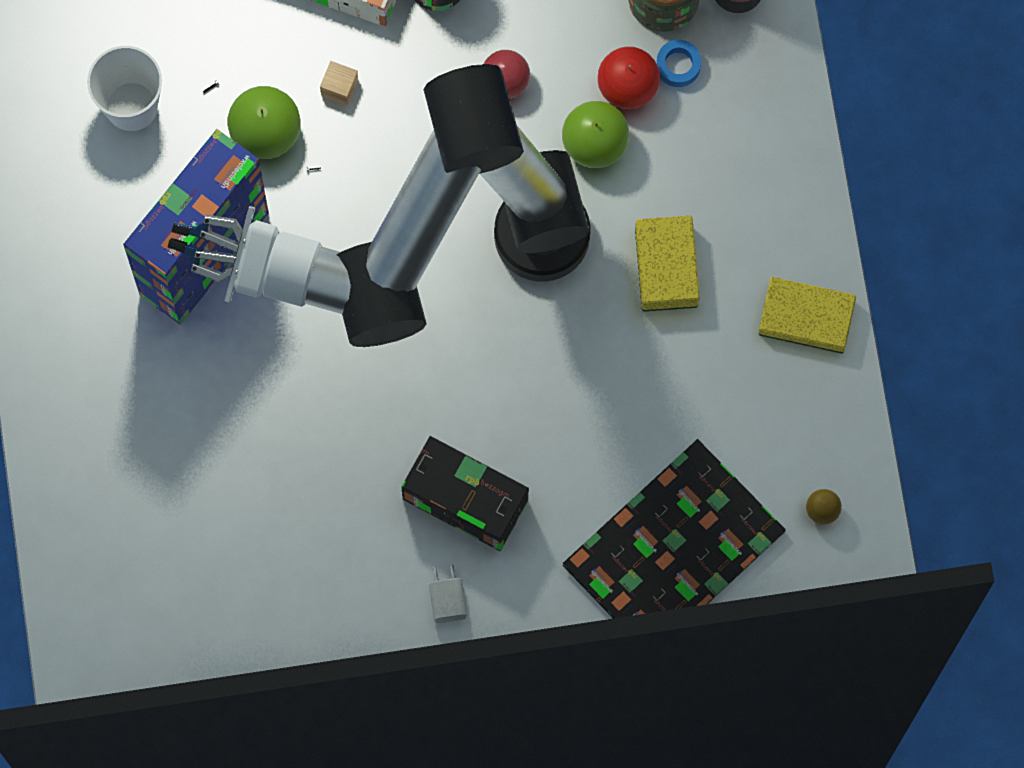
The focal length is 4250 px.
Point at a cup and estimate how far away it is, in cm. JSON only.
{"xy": [126, 86], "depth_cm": 487.4}
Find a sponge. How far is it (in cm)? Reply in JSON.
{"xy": [667, 263], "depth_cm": 478.9}
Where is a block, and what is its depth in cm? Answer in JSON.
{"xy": [339, 82], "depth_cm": 484.4}
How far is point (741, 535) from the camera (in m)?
4.740
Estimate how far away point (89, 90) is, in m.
4.778
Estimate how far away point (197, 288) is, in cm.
476.9
